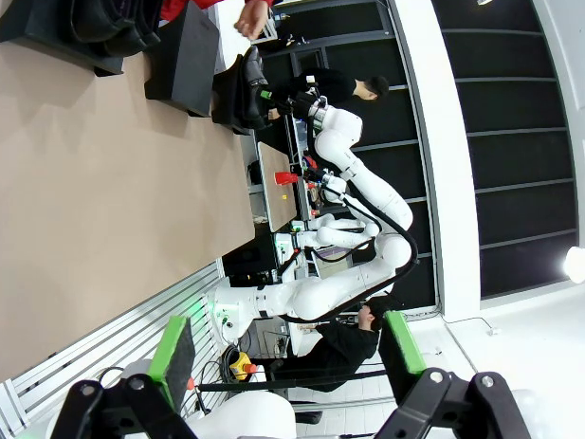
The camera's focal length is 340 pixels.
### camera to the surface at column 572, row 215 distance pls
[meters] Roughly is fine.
3.99

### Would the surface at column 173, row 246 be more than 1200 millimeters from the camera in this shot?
No

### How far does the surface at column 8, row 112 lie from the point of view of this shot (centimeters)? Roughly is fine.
30

